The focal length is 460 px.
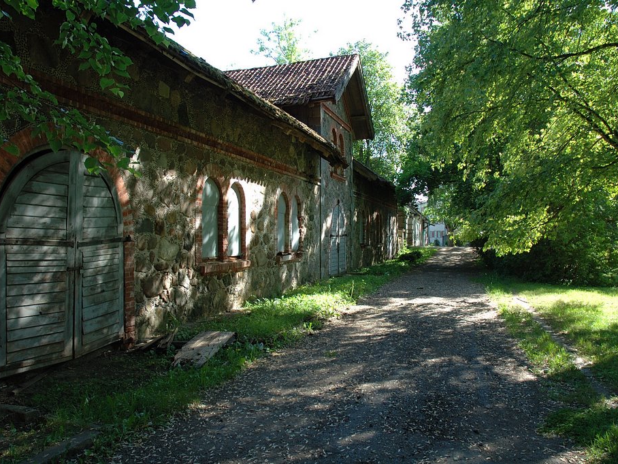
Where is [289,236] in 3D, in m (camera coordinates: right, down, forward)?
(-0.50, 0.12, 11.92)

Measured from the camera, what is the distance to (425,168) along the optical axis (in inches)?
884

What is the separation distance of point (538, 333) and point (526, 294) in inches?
209

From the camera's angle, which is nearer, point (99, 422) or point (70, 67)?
point (99, 422)

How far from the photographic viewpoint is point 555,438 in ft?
12.2

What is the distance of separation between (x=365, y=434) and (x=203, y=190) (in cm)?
550

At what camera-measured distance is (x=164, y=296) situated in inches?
271

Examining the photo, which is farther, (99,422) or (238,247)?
(238,247)

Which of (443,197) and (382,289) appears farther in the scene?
(443,197)

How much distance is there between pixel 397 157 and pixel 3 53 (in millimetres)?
39204

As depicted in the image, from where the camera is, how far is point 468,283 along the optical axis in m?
15.4

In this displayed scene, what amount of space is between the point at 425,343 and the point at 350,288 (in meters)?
5.22

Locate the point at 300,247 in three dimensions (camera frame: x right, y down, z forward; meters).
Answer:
(-0.24, 0.43, 12.68)

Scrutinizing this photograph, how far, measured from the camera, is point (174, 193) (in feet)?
23.3

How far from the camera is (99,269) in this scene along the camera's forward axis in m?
5.58

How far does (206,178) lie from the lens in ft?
26.5

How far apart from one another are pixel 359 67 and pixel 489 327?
11135 millimetres

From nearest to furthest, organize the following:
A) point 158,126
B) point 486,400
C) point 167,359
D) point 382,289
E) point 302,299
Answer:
point 486,400 → point 167,359 → point 158,126 → point 302,299 → point 382,289

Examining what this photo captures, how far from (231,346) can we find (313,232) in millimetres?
7682

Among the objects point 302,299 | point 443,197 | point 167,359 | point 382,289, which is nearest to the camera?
point 167,359

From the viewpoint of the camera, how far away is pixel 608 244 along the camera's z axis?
1401 cm

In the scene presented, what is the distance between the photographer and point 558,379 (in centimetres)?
517

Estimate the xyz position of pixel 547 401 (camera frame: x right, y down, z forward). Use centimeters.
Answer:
(236, 167, 453)
